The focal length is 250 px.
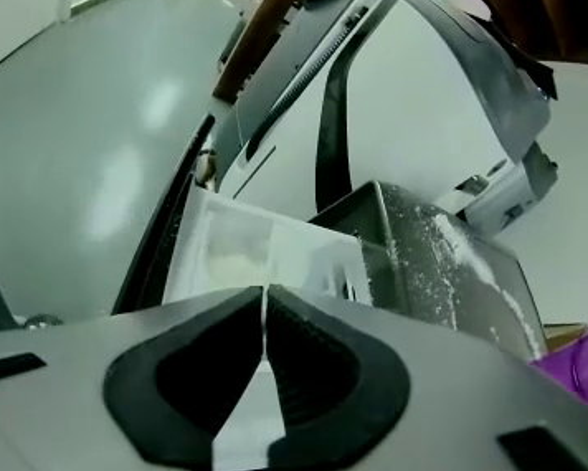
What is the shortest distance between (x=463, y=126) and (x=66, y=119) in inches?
66.62

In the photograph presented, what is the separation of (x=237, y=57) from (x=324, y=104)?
125.0 cm

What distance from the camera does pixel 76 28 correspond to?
1.035 m

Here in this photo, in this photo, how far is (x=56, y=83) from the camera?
914mm

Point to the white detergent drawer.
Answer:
[230, 247]

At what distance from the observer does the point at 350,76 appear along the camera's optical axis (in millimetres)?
422

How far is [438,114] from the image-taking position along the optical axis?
34.7 centimetres

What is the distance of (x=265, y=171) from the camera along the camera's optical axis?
65.3cm

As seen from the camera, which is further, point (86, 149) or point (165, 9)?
point (165, 9)

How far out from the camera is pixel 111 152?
1060 mm

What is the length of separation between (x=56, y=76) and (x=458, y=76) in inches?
77.39

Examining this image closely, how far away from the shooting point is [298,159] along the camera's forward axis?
21.86 inches

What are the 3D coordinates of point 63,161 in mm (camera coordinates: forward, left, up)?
(895, 1139, 296)

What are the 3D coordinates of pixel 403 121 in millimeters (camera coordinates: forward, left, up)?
(386, -197, 188)

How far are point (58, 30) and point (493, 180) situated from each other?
8.643 feet

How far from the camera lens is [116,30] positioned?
4.131ft

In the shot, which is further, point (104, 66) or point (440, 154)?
point (104, 66)

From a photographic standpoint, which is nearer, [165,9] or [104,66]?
[104,66]
